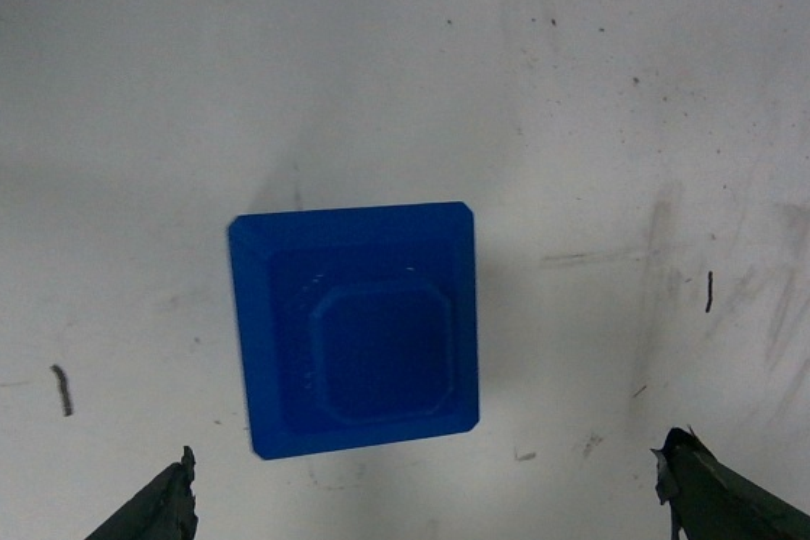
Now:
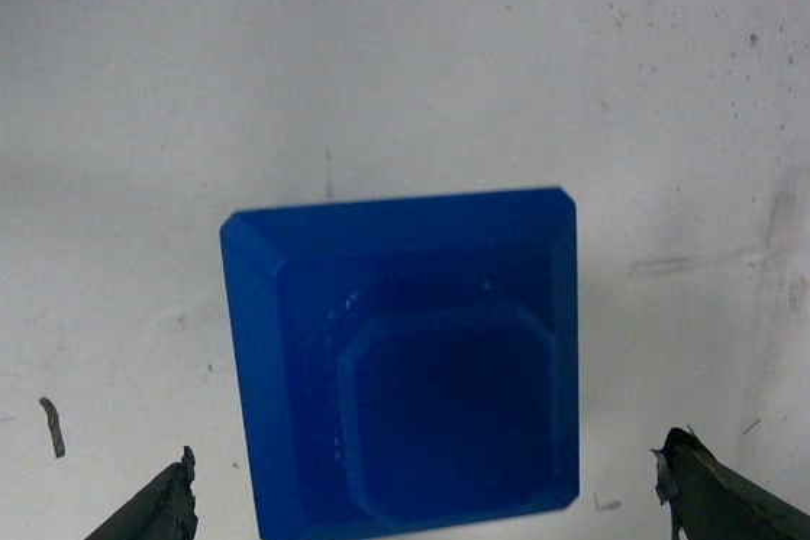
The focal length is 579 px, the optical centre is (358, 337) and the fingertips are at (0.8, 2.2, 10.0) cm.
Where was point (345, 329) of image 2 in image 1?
[314, 297]
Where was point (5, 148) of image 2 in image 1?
[23, 156]
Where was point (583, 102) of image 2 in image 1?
[502, 127]
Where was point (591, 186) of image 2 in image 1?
[508, 194]
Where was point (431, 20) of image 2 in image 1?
[380, 58]
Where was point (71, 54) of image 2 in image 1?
[82, 77]
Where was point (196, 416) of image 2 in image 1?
[185, 380]
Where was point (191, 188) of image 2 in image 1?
[183, 192]
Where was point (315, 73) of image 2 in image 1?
[286, 98]
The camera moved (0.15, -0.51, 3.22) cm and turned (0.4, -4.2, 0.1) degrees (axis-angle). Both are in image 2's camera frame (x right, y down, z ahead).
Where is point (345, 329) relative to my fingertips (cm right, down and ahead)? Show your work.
In image 1: (314, 297)
Lens distortion: small
With the camera's turn undone = (314, 297) rotated by (-0.4, 4.2, -0.1) degrees = (356, 301)
Shift in y = 301 − 329 = -28 px
Pixels from centre = 301 − 337 = -36 px
Depth = (focal length × move down − pixels from centre × move ahead) ÷ shift = (579 × (-0.51) − (-36) × 3.22) ÷ (-28) = (-295.29 − (-115.92)) ÷ (-28) = -179.37 ÷ (-28) = 6.4 cm
Right of the camera = (x − centre x) × depth ÷ focal length = (345 − 358) × 6.4 ÷ 579 = -0.1 cm
Down from the camera = (y − centre y) × depth ÷ focal length = (329 − 337) × 6.4 ÷ 579 = -0.1 cm
Offset = (right, down, depth) − fingertips = (-0.1, -0.1, 6.4) − (0.8, 2.2, 10.0) = (-0.9, -2.3, -3.6) cm
Would the fingertips close on that exact spot? no
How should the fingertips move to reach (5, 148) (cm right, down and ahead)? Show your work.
In image 1: (23, 156)
Lens distortion: small
With the camera's turn undone = (23, 156) rotated by (-0.4, 4.2, -0.1) degrees = (78, 168)
Shift in x = 78 − 5 = 73 px
Pixels from centre = 78 − 358 = -280 px
Depth = (focal length × move right − pixels from centre × move ahead) ÷ shift = (579 × 0.15 − (-280) × 3.22) ÷ 73 = (86.85 − (-901.6)) ÷ 73 = 988.45 ÷ 73 = 13.5 cm
Right of the camera ≈ -8.4 cm
Down from the camera ≈ -4.5 cm
Offset = (right, down, depth) − fingertips = (-8.4, -4.5, 13.5) − (0.8, 2.2, 10.0) = (-9.2, -6.7, 3.5) cm
Would the fingertips close on that exact spot? no
